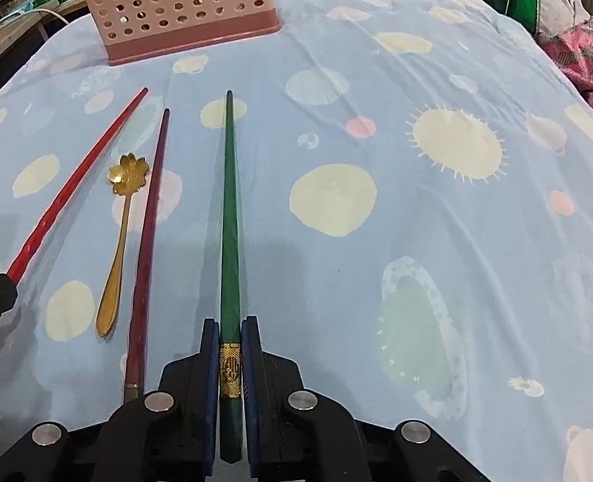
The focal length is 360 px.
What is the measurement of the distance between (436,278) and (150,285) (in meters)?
0.136

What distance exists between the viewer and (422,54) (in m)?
0.269

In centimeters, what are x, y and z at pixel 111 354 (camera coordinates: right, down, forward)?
(-8.3, 5.3, 14.6)

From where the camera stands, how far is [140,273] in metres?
0.167

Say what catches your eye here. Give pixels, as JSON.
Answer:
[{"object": "green chopstick", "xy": [228, 221]}]

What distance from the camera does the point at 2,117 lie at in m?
0.293

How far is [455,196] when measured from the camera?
0.184 metres

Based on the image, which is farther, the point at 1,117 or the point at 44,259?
the point at 1,117

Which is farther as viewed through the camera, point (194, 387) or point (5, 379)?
point (5, 379)

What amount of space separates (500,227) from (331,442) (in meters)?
0.154

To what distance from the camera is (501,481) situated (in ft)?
0.345

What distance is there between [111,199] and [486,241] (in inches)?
8.43

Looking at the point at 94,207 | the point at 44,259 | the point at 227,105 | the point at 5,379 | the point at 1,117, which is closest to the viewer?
the point at 5,379

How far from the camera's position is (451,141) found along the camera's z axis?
0.681ft

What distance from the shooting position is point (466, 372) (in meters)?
0.134

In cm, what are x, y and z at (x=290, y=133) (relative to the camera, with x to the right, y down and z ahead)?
(-0.3, -6.6, 21.9)

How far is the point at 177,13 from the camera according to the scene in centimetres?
28.3

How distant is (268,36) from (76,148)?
20.3 centimetres
